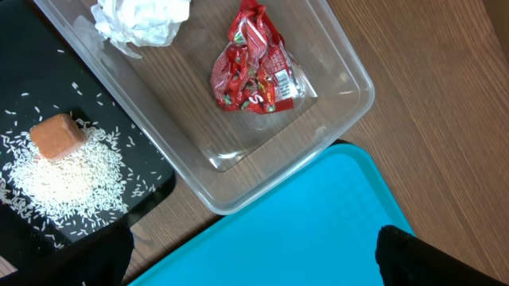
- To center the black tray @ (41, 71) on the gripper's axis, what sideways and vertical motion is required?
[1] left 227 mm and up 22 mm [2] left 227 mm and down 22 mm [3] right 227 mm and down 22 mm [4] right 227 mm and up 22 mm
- [1] left 227 mm and up 22 mm
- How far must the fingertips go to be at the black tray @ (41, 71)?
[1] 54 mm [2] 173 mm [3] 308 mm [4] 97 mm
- [3] 308 mm
